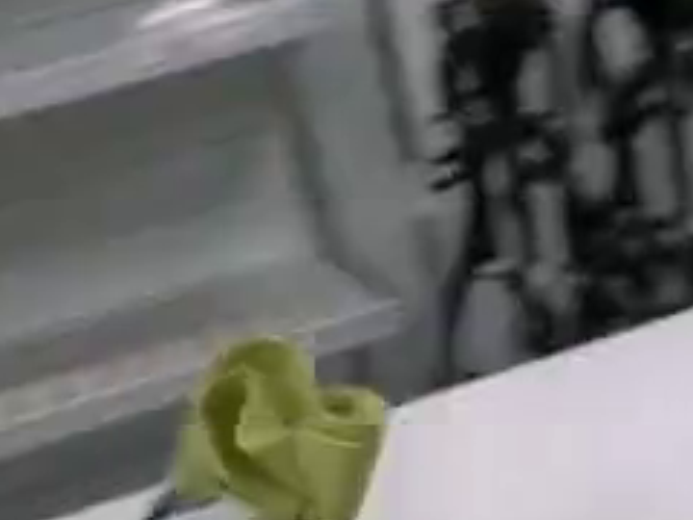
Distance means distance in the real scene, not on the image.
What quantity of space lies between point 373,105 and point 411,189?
0.357ft

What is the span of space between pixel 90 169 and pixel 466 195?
55.0 cm

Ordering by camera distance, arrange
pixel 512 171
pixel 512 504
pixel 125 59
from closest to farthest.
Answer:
1. pixel 512 504
2. pixel 125 59
3. pixel 512 171

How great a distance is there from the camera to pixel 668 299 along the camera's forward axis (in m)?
1.36

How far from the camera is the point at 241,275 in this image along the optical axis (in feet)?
4.69

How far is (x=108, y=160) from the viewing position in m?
1.39

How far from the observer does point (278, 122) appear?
1437mm

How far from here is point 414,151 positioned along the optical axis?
3.359ft

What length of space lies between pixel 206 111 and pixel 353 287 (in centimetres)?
37.1

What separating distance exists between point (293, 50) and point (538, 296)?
1.565 ft

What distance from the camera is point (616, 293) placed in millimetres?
1307

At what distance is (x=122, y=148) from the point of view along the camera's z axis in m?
1.39

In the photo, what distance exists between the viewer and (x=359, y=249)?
49.05 inches

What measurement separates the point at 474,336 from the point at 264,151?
462mm

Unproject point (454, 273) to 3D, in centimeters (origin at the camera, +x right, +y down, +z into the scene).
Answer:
(16.3, 2.2, 149.7)

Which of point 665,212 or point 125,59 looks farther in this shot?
point 665,212

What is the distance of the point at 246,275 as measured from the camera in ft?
4.66

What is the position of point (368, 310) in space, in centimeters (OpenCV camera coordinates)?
(2.3, 6.1, 112.7)

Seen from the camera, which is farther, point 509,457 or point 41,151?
point 41,151

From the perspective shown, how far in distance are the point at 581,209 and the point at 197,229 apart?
22.12 inches

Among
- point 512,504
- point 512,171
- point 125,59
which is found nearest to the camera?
point 512,504

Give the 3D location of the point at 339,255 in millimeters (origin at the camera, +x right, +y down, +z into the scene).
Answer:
(-13, -4, 1343)
